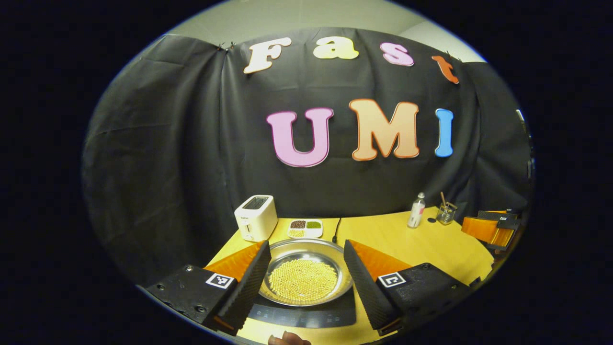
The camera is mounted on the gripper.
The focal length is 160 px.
### From the camera, how far is the surface at <199, 134> in centimetres?
57.9cm

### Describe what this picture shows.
A fisheye view of two gripper jaws over a tabletop with a pan of small yellow pieces, a white appliance and a few small items, in front of a black curtain with colourful letters.

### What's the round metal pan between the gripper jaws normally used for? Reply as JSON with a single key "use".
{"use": "cooking food"}

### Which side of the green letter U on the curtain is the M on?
The U is purple-pink, not green; the M is to its right.

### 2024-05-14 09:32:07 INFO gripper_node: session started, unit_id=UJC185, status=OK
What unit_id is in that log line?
UJC185

### Depth of the surface at <240, 191> from the viewer in centimetres?
77.7cm

### Does the white toaster seen at <256, 218> sit beyond the 30cm mark from the camera?
yes

